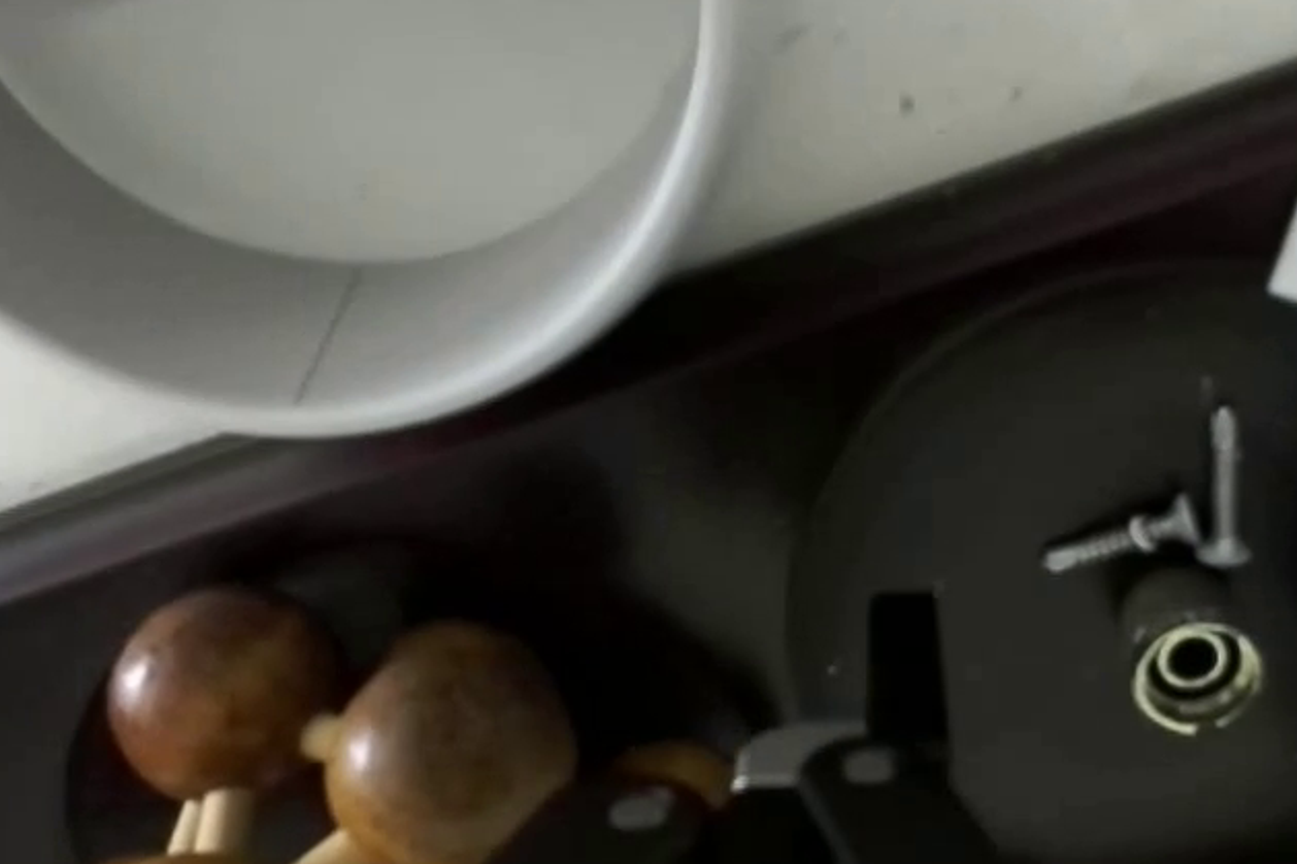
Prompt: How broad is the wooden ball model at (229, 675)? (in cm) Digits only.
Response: 2.1

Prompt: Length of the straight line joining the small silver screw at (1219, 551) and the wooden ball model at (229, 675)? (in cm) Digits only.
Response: 11.0

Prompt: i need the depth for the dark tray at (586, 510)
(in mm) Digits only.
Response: 172

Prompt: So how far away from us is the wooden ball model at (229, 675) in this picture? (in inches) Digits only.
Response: 6.2

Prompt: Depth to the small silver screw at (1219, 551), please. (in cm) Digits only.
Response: 17.7

